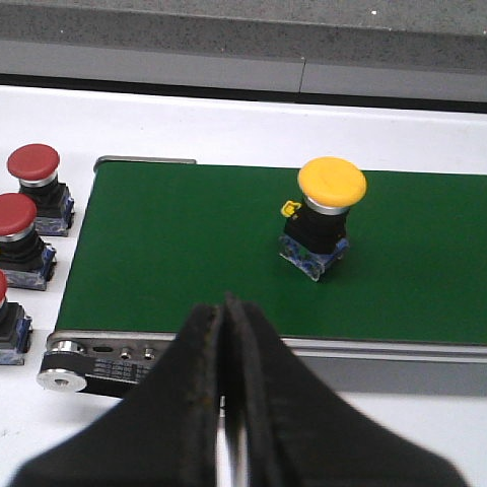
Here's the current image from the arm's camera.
* **width (the red button at (33, 161)) (cm):** 3.6
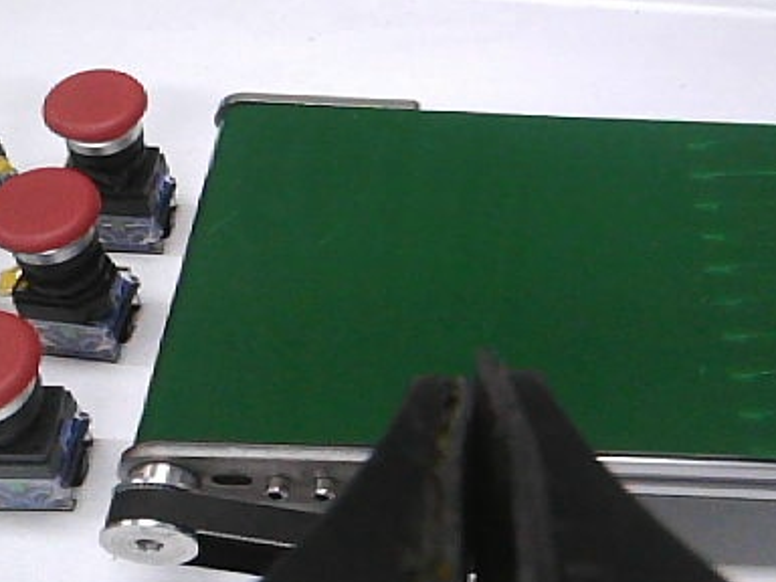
* **width (the red-capped button at (91, 106)) (cm):** 3.6
